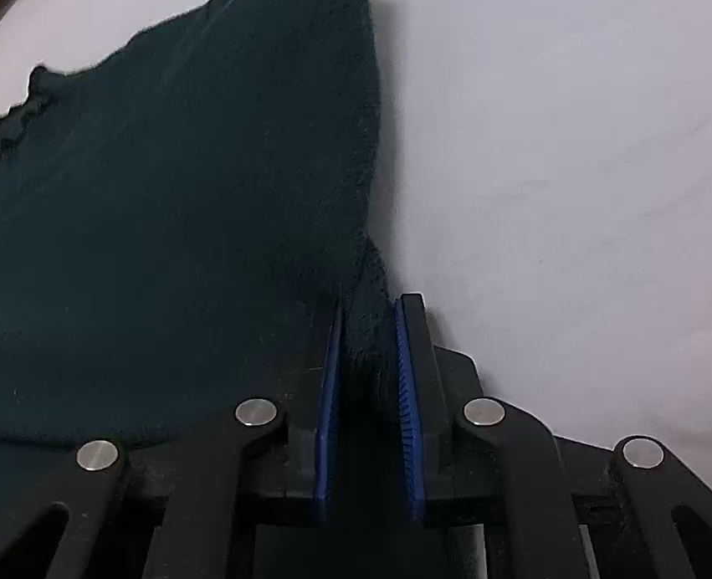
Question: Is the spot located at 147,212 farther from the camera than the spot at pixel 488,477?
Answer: Yes

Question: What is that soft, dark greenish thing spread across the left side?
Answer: It is a piece of cloth.

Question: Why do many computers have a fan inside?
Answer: The fan moves air to keep the parts from overheating.

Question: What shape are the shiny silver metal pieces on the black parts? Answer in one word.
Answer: Round

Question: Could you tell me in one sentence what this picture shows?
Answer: A black gripper with blue ridged pads has its open jaws around the edge of a dark green cloth lying on a white surface.

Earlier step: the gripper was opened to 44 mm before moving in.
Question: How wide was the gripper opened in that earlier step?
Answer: 44 mm

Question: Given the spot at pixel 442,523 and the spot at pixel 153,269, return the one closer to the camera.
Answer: spot at pixel 442,523

